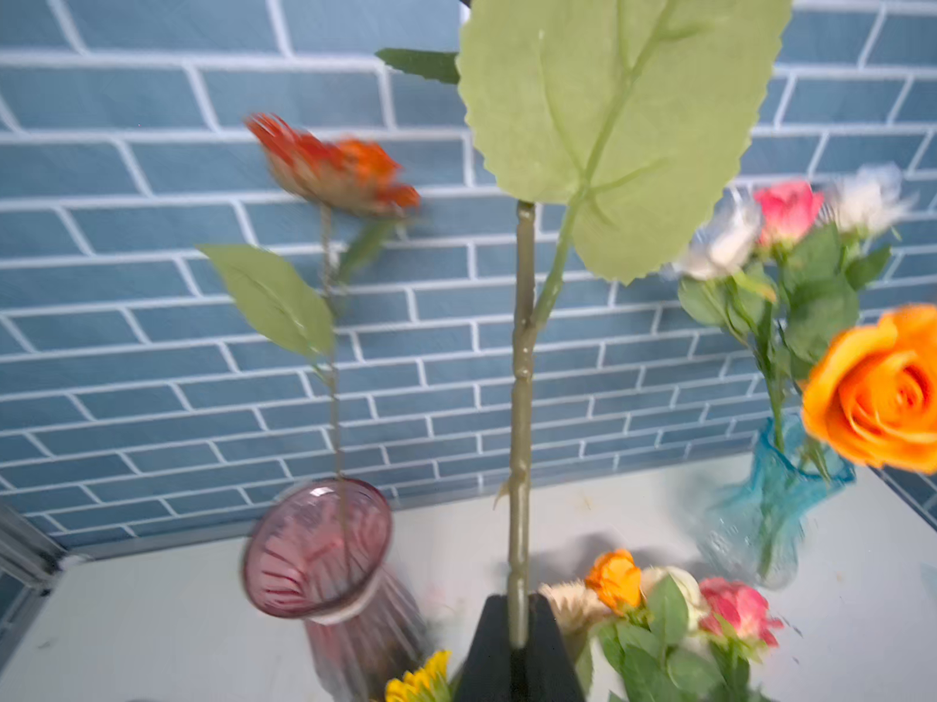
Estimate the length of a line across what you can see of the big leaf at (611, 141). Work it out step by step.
Actual span ≈ 5.3 cm
Opposite edges: (474, 141), (749, 141)
Apparent span = 749 - 474 = 275 px
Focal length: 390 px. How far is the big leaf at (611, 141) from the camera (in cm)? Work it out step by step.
Distance from the camera = focal length * actual span / apparent span = 390 * 5.3 / 275 = 7.5 cm
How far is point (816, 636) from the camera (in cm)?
44.2
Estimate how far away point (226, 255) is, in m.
0.253
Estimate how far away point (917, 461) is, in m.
0.192
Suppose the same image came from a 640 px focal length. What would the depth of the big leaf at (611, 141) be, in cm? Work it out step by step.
Distance from the camera = focal length * actual span / apparent span = 640 * 5.3 / 275 = 12.3 cm
